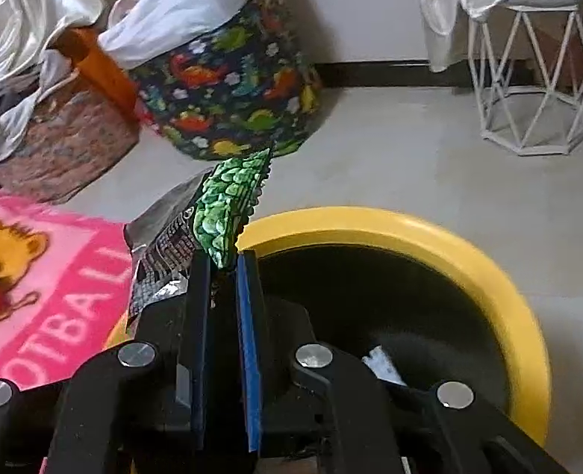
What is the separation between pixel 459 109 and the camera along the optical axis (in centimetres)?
127.4

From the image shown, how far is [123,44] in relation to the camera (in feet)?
3.395

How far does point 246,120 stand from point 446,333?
3.294 feet

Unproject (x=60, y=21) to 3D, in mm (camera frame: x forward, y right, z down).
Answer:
(1448, -876, -808)

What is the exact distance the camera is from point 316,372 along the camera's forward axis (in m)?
0.082

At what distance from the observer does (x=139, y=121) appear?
1674 millimetres

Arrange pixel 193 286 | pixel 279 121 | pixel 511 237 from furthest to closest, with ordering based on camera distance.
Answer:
pixel 279 121
pixel 511 237
pixel 193 286

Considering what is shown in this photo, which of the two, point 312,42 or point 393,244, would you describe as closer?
point 393,244

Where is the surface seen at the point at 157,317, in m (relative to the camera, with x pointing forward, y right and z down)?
(0.101, -0.030, 0.019)

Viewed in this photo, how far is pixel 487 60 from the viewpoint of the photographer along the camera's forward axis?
1.090 m

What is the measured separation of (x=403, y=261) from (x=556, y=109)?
1.080 m

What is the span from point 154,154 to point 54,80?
0.436 m

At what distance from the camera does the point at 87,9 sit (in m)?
1.462

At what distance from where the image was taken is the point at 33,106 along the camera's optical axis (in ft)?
4.093

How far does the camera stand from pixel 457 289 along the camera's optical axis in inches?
11.56

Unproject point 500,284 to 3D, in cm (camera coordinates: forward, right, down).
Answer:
(26.7, 13.2, 3.4)

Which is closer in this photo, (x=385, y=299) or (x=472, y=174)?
(x=385, y=299)

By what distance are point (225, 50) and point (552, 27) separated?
820mm

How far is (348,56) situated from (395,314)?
1.254m

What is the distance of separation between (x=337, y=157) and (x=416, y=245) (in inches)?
39.02

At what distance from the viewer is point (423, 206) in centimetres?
106.2

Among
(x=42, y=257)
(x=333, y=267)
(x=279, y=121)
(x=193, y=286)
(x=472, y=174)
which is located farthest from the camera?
(x=279, y=121)

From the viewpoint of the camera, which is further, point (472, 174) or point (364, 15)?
point (364, 15)
